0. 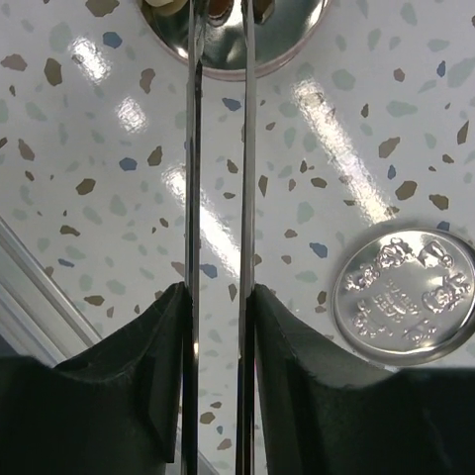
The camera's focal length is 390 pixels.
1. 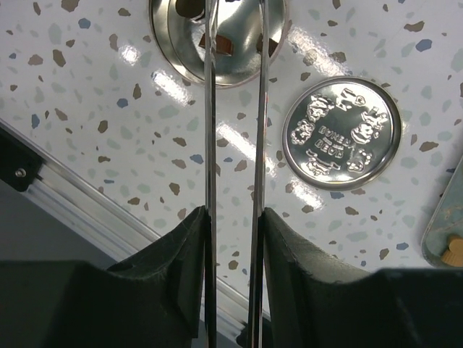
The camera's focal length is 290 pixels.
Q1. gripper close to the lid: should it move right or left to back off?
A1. Left

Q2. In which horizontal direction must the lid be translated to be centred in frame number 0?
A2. Left

